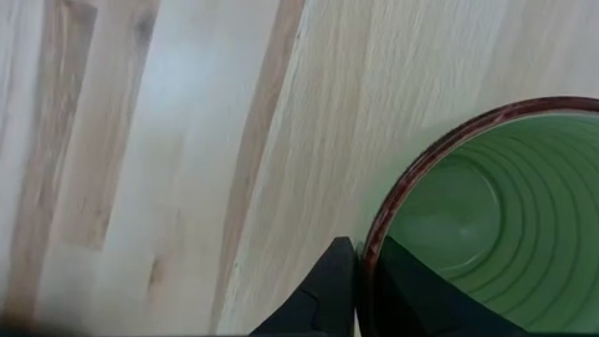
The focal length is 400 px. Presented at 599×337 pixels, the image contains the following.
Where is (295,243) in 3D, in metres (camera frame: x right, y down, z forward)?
(-0.003, 0.064, 0.345)

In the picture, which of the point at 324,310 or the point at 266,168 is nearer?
the point at 324,310

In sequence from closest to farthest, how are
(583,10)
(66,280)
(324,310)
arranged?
(324,310) < (583,10) < (66,280)

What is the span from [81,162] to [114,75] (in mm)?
76

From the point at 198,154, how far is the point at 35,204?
142 mm

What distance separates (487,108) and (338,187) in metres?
0.14

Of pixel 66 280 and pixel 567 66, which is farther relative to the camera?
pixel 66 280

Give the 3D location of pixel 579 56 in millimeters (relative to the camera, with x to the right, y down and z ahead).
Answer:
(232, -93, 322)

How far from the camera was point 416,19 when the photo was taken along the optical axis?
0.32 m

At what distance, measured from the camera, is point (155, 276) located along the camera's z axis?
1.150 feet

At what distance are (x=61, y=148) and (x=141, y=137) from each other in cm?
6.5

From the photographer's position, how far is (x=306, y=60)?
1.070 ft

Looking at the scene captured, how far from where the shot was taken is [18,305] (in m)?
0.35

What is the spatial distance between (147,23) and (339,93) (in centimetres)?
16.0

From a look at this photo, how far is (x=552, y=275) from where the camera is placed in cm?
13.3

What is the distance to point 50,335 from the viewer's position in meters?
0.36

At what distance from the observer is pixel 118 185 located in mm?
341

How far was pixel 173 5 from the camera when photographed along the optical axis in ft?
1.06

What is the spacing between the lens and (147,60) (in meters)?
0.33

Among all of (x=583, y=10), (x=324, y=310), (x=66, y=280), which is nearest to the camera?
(x=324, y=310)

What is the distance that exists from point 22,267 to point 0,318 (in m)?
0.05

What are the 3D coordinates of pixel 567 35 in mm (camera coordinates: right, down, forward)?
(220, -109, 320)

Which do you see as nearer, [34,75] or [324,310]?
[324,310]
